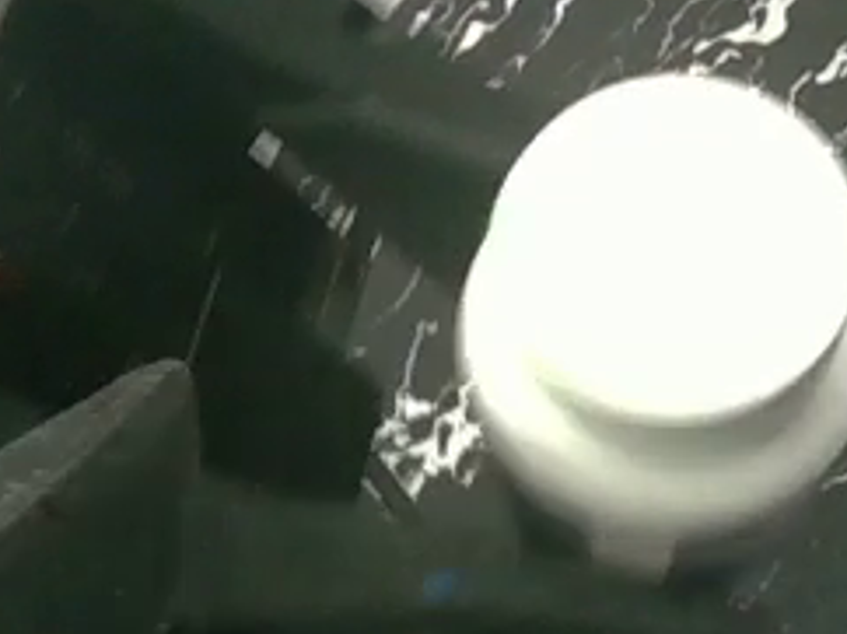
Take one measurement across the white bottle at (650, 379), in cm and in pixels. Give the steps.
True size ≈ 6.0 cm
Edge pixels: (587, 544), (759, 96)
Size in pixels = sqrt((759 - 587)^2 + (544 - 96)^2) = 480 px
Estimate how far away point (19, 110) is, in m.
0.178
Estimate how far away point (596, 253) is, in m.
0.146
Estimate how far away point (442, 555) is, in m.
0.178
